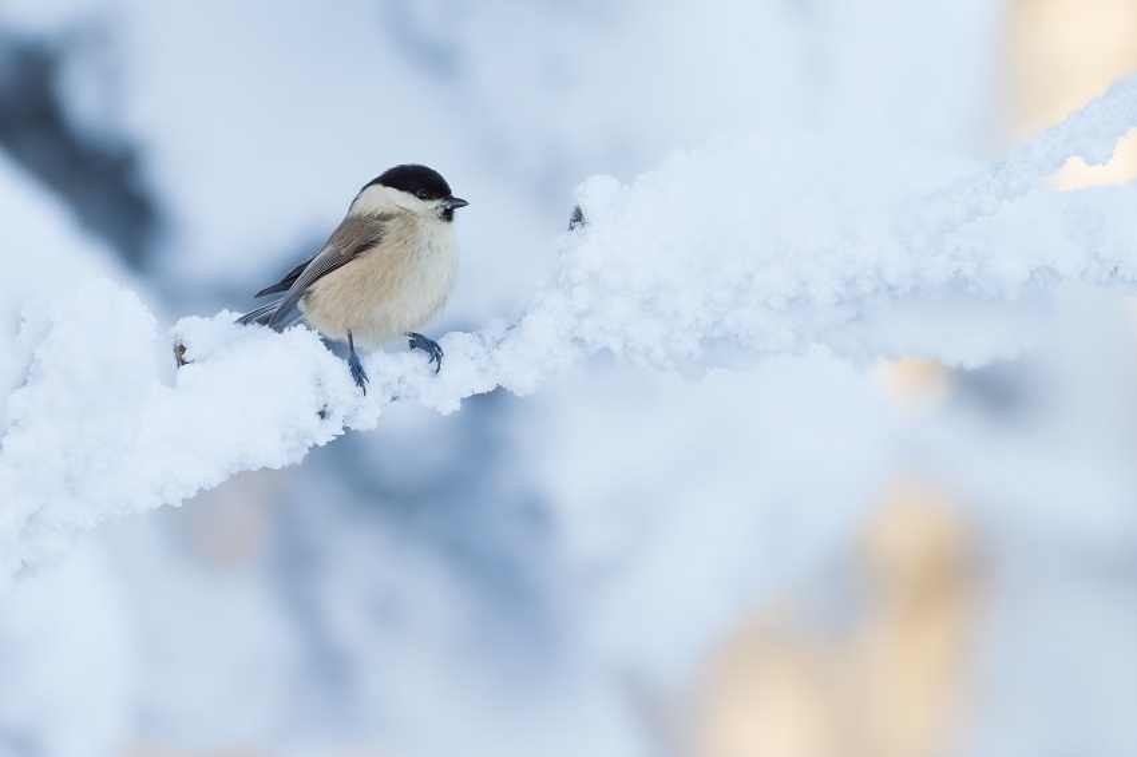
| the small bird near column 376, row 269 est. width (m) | 0.067 |
